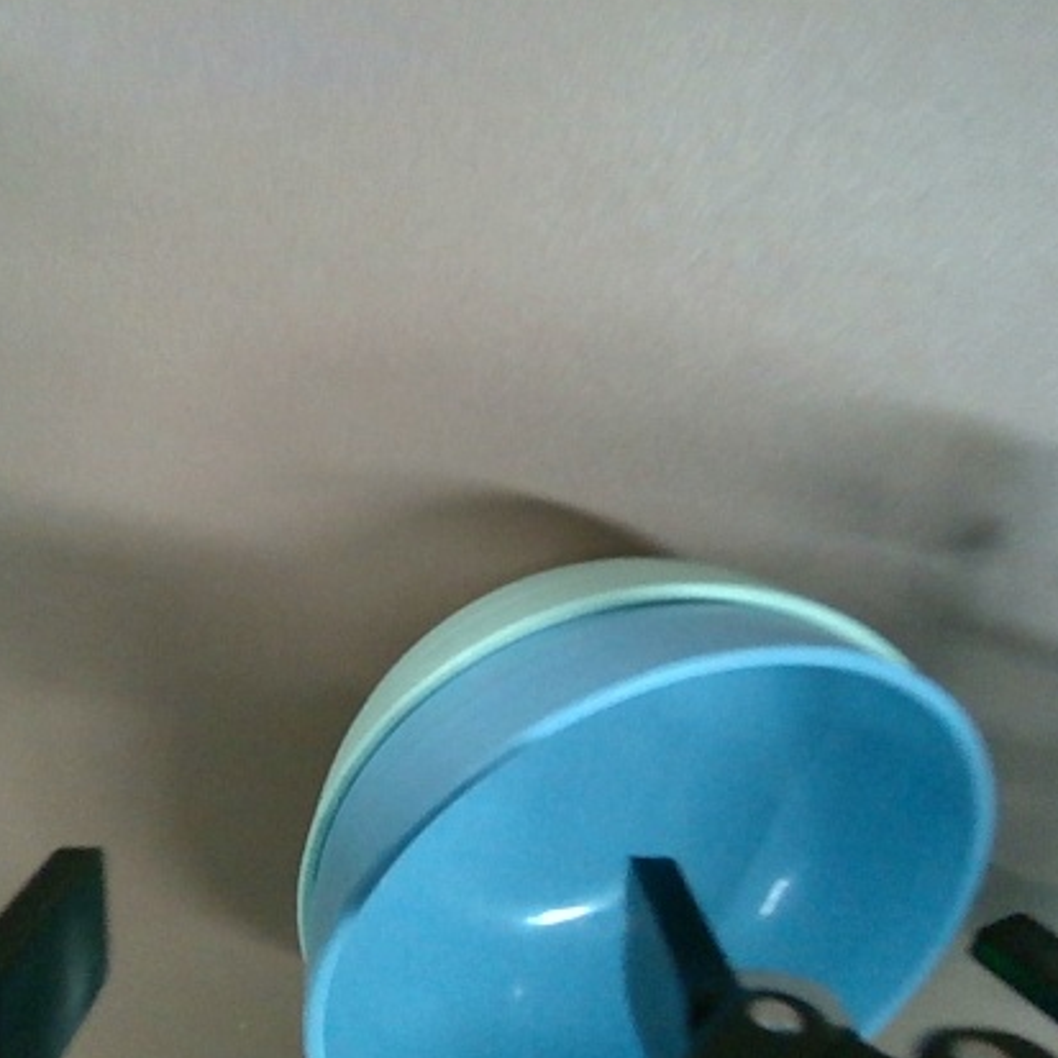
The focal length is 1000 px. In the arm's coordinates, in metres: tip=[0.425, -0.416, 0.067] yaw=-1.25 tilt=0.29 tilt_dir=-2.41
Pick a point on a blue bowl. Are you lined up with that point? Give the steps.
Blue bowl: at (731, 739)
Spot straight below the gripper: (346, 702)
Error right in the picture ≈ 0.085 m
Error up in the picture ≈ -0.004 m
Picture right, in the arm's axes = (cos(yaw), sin(yaw)) = (cos(-1.25), sin(-1.25)) = (0.315, -0.949)
Picture up, in the arm's axes = (-sin(yaw), cos(yaw)) = (0.949, 0.315)
Move = error right * picture right + error up * picture up = 0.085 * (0.315, -0.949) + (-0.004) * (0.949, 0.315) = (0.023, -0.082) m
Target = tip + move = (0.425, -0.416) + (0.023, -0.082) = (0.448, -0.498) m
Distance to move = sqrt(0.023^2 + (-0.082)^2) = 0.085 m
Lined up (within 0.02 m)? 0.085 >= 0.02, so no
